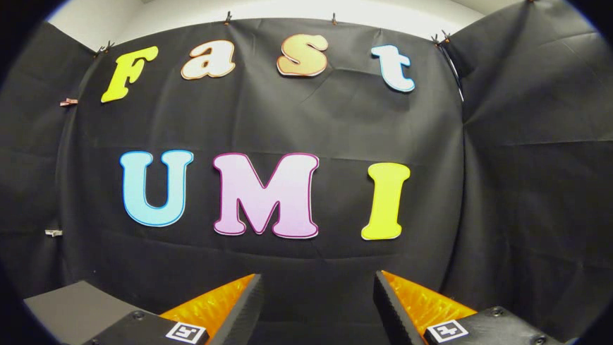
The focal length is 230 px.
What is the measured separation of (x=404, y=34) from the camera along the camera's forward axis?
82.4 cm

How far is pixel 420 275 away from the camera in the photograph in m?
0.761

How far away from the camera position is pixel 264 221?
2.424 feet

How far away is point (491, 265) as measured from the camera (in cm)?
57.1

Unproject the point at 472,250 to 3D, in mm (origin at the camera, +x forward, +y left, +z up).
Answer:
(675, -637, -337)

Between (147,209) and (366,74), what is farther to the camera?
(366,74)

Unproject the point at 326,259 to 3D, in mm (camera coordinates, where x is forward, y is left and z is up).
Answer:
(745, -68, -343)

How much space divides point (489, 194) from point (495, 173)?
0.091m

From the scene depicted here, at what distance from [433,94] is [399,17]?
0.519m

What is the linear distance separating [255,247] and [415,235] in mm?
585

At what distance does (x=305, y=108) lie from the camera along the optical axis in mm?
769

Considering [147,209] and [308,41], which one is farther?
[308,41]

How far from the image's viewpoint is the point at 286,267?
2.406 ft

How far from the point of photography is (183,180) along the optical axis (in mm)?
721

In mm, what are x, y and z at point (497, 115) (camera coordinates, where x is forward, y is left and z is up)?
(625, -714, 264)

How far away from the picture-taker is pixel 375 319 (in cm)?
74.2

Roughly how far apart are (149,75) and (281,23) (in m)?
0.603

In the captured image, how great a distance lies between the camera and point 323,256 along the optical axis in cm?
74.5

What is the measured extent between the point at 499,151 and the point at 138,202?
4.423 feet

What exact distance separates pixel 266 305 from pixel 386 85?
1.063m
